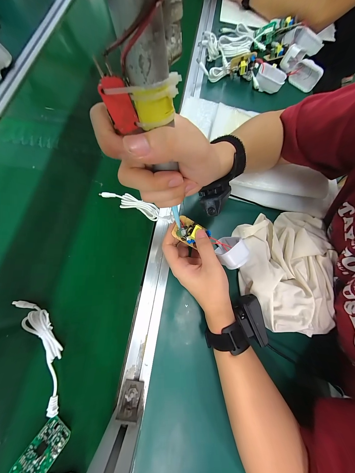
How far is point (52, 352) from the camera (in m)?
0.242
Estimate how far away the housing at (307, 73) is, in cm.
44.0
